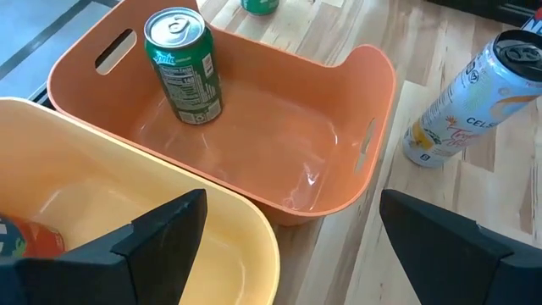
### What displacement of the silver soda can at [495, 85], in camera-frame left/right, up/down and forward/back, would make it coincide with the green can at [178, 33]? (Unit: centimetres) Use signs: + is right and down and forward. Answer in JSON.
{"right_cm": -26.2, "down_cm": -5.6, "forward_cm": 3.3}

### Which way must the red can at [30, 240] move to reach the silver soda can at [495, 85], left or right? Answer in JSON.
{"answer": "right"}

### Should the green can at [178, 33] go down or up in the frame in order to reach the red can at [30, 240]? Answer in JSON.
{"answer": "down"}

